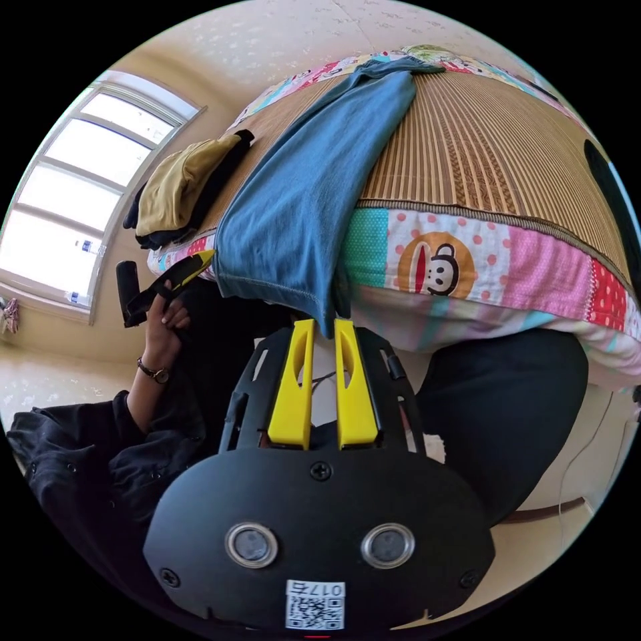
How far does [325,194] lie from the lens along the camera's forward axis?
165 mm

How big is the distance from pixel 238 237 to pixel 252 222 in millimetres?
35

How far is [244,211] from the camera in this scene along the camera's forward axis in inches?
9.65

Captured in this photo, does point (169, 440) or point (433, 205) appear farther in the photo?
point (169, 440)

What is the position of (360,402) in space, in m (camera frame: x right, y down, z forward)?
(0.015, 0.030, 0.069)

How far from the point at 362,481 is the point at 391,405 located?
0.033 metres

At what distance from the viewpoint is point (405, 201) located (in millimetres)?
145

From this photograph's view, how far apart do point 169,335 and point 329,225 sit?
30.1 cm

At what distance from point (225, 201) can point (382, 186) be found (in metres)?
0.335

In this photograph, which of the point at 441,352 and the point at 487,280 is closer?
the point at 487,280

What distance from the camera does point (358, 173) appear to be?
155mm

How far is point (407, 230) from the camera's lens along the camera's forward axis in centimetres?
14.9

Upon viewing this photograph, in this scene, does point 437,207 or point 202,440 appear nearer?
point 437,207

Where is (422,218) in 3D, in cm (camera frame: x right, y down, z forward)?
(9.3, -10.0, 14.0)

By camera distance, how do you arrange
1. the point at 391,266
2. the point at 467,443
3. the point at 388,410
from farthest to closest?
the point at 391,266
the point at 467,443
the point at 388,410

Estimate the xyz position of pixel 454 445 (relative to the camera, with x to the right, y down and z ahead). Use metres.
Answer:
(0.107, 0.094, 0.110)

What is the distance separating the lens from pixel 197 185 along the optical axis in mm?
307

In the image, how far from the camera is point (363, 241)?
0.172 metres

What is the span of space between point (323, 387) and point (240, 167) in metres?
0.880

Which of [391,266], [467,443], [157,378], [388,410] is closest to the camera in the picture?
[388,410]

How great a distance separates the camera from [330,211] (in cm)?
16.5

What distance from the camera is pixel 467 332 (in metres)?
0.180

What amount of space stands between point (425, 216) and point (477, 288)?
80 mm
